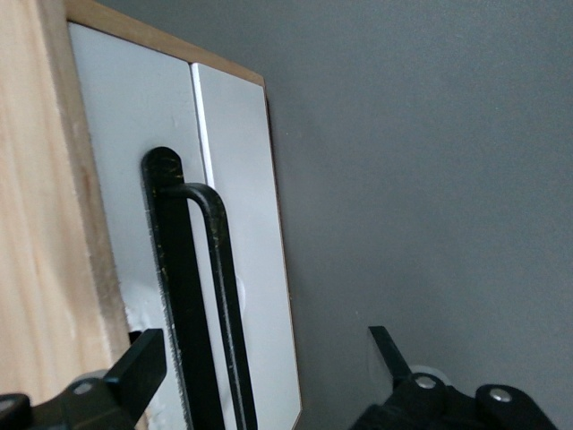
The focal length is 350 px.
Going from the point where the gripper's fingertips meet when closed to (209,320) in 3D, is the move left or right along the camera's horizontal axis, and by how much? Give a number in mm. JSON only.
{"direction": "left", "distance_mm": 39}

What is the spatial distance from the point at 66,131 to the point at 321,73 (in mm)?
222

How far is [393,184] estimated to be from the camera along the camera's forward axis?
0.30 metres

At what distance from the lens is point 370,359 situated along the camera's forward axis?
5.78 inches

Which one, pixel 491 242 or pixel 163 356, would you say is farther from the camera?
pixel 491 242

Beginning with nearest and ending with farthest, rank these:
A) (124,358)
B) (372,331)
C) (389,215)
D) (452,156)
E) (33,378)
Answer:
(124,358), (372,331), (33,378), (452,156), (389,215)

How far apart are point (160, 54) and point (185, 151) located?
5.4cm

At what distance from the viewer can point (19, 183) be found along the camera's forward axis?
0.494 feet

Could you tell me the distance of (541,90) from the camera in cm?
25.1

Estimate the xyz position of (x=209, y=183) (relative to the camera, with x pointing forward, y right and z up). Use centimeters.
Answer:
(22.9, -5.3, 2.4)

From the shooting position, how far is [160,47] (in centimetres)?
19.0

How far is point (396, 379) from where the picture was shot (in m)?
0.11

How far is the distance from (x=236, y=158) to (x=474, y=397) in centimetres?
20.7

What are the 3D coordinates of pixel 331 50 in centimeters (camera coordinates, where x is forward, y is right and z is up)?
(29.6, 3.6, 14.4)

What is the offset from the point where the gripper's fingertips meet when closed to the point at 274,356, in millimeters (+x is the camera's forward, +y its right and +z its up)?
(141, -3, -59)

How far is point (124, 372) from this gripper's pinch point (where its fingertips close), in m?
0.07

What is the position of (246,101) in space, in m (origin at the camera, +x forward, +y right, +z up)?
(0.278, -0.034, 0.094)

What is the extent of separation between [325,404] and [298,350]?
6.4cm

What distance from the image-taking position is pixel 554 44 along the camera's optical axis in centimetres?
24.3

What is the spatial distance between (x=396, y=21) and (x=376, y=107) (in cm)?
6.8

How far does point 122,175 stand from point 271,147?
0.604 feet

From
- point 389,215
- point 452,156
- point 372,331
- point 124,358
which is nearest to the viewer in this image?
point 124,358

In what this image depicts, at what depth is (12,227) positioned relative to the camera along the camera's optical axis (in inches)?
6.22

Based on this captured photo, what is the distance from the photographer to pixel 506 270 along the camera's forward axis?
0.28 meters

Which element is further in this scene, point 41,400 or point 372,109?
point 372,109

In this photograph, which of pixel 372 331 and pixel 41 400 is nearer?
pixel 372 331

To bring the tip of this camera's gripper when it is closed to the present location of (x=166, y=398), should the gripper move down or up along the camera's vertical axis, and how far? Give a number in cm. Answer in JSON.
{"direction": "down", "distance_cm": 3.4}
